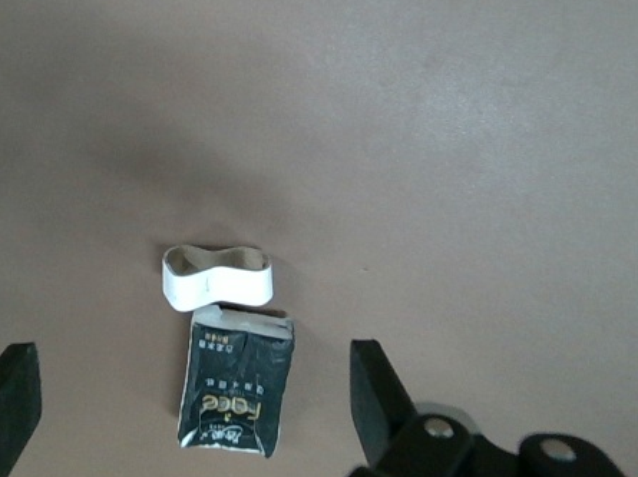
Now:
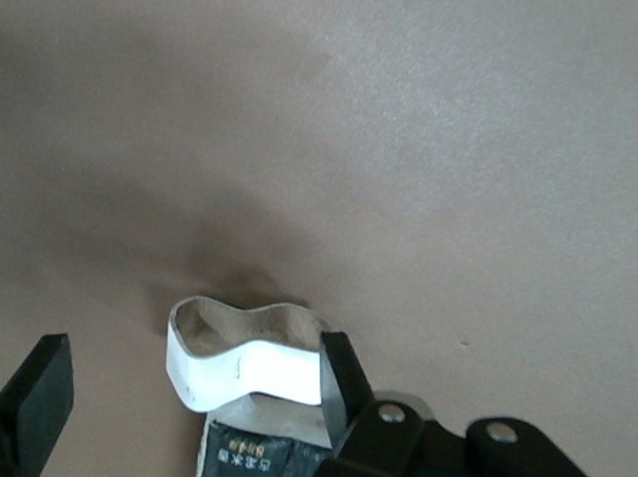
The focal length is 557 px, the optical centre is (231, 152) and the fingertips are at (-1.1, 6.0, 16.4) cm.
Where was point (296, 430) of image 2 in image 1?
[249, 327]
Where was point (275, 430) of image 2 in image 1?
[235, 327]
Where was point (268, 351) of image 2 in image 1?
[227, 272]
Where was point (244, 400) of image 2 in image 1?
[214, 308]
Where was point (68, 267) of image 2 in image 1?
[95, 229]
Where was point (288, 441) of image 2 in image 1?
[244, 333]
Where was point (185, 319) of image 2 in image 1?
[175, 260]
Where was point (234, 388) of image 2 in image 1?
[206, 298]
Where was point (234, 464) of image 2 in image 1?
[209, 349]
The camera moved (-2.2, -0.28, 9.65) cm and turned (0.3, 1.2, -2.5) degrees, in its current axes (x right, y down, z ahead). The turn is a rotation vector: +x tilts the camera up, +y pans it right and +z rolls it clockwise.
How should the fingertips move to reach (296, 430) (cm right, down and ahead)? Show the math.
Match in image 1: (249, 327)
Lens distortion: small
With the camera's turn undone = (249, 327) rotated by (-0.3, -1.2, 2.5) degrees = (230, 331)
Shift in y = 331 − 430 = -99 px
Pixels from centre = 331 − 152 = 179 px
Depth = (focal length × move down − pixels from centre × move ahead) / shift = (557 × (-0.28) − 179 × 9.65) / (-99) = (-155.96 − 1727.35) / (-99) = -1883.31 / (-99) = 19.0 cm
Right of the camera = (x − centre x) × depth / focal length = (296 − 231) × 19.0 / 557 = 2.2 cm
Down from the camera = (y − centre y) × depth / focal length = (430 − 152) × 19.0 / 557 = 9.5 cm
Offset = (right, down, depth) − fingertips = (2.2, 9.5, 19.0) − (-1.1, 6.0, 16.4) = (3.3, 3.5, 2.6) cm
If I closed now, would that point be between the fingertips? no
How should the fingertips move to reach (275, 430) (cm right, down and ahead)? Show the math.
Match in image 1: (235, 327)
Lens distortion: small
With the camera's turn undone = (235, 327) rotated by (-0.3, -1.2, 2.5) degrees = (216, 330)
Shift in y = 330 − 430 = -100 px
Pixels from centre = 330 − 152 = 178 px
Depth = (focal length × move down − pixels from centre × move ahead) / shift = (557 × (-0.28) − 178 × 9.65) / (-100) = (-155.96 − 1717.7) / (-100) = -1873.66 / (-100) = 18.7 cm
Right of the camera = (x − centre x) × depth / focal length = (275 − 231) × 18.7 / 557 = 1.5 cm
Down from the camera = (y − centre y) × depth / focal length = (430 − 152) × 18.7 / 557 = 9.3 cm
Offset = (right, down, depth) − fingertips = (1.5, 9.3, 18.7) − (-1.1, 6.0, 16.4) = (2.6, 3.3, 2.3) cm
If I closed now, would that point be between the fingertips? no
